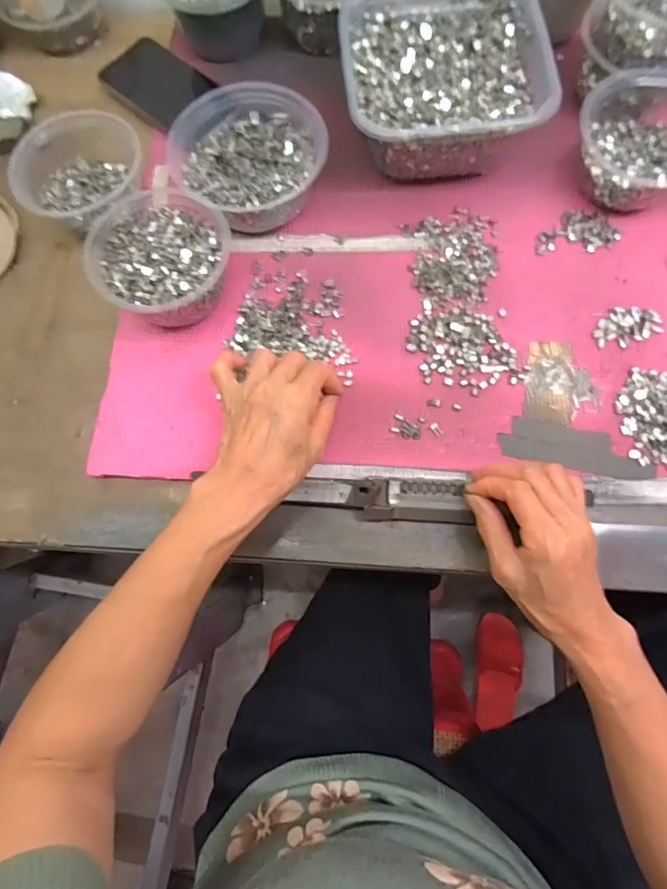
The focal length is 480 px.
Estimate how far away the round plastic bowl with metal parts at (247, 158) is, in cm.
44.4
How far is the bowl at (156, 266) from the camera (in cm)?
42.0
